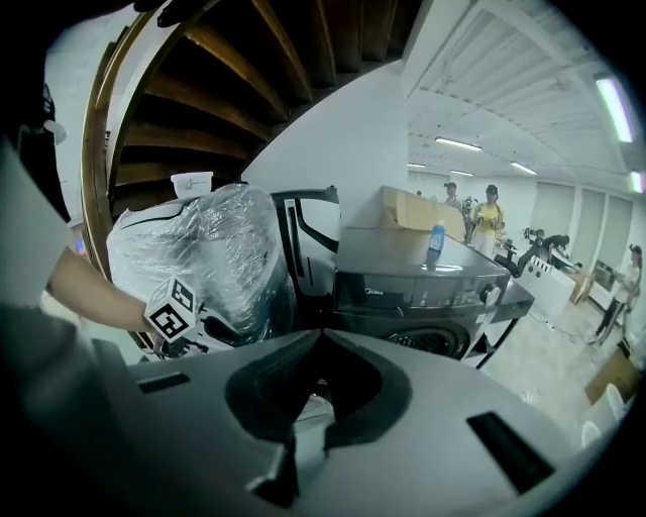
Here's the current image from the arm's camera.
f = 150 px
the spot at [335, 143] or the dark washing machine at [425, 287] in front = the dark washing machine at [425, 287]
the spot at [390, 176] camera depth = 131.6 centimeters
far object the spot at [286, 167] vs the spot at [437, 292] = the spot at [286, 167]
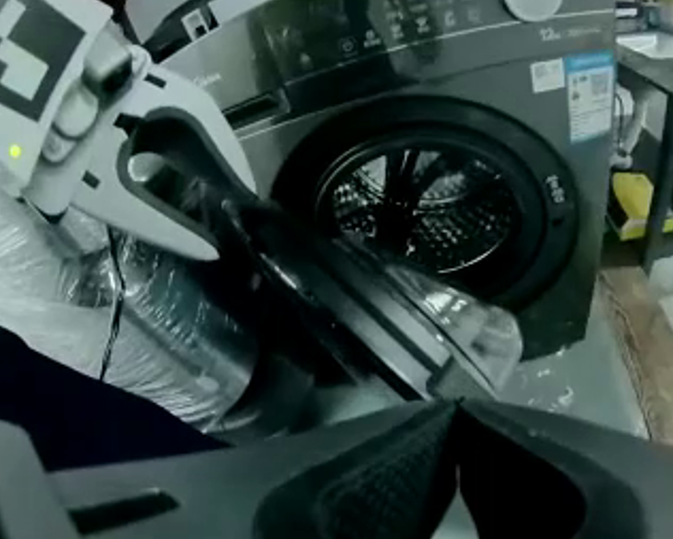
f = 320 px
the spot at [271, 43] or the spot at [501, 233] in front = the spot at [271, 43]
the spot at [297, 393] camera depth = 88.2 centimeters
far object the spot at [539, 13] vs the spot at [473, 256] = the spot at [473, 256]
